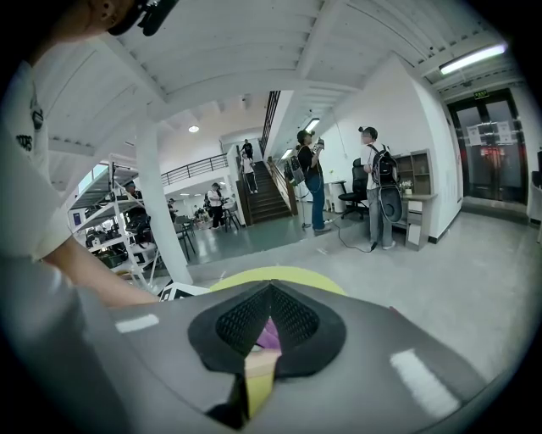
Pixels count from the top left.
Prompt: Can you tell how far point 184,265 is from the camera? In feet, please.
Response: 5 feet.

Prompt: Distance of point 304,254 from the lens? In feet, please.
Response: 6 feet.

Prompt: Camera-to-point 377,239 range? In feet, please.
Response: 5 feet.

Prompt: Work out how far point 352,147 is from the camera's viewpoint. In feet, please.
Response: 7 feet.

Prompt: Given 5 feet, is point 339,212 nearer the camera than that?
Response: No.

